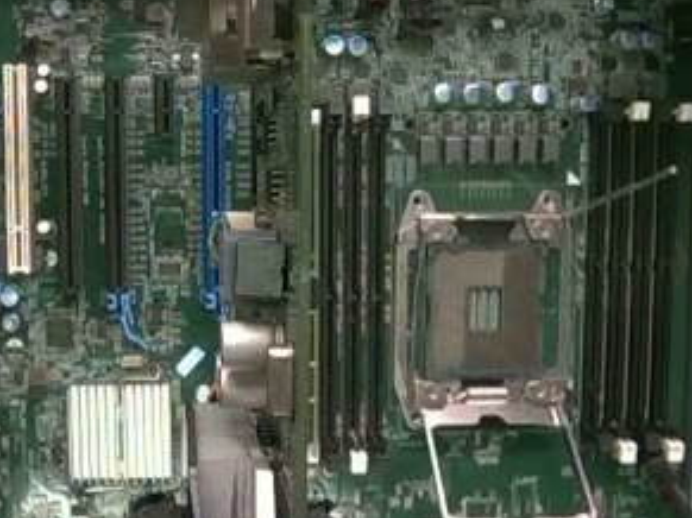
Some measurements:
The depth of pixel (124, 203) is 382mm.
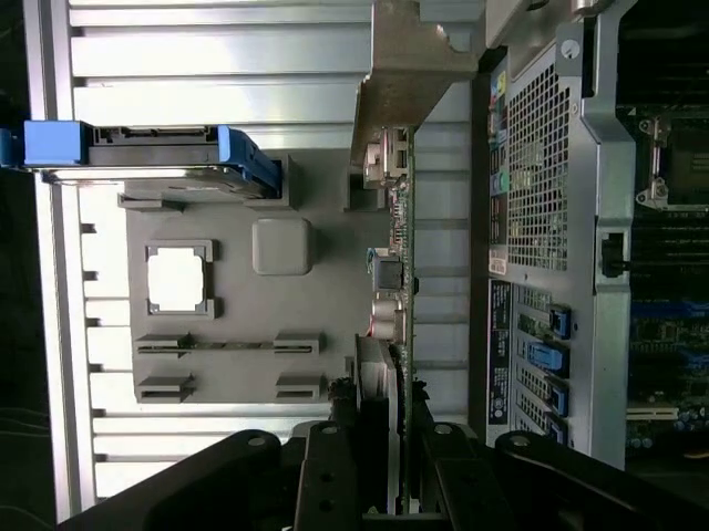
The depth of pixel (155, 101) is 355mm.
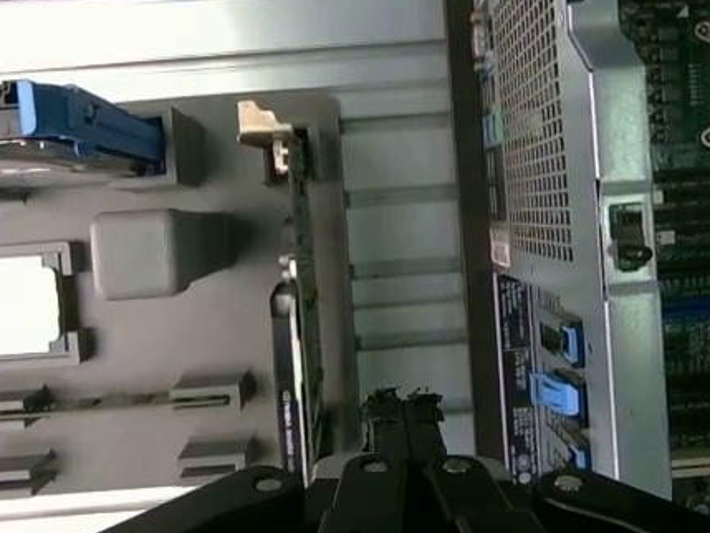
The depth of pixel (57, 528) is 372mm.
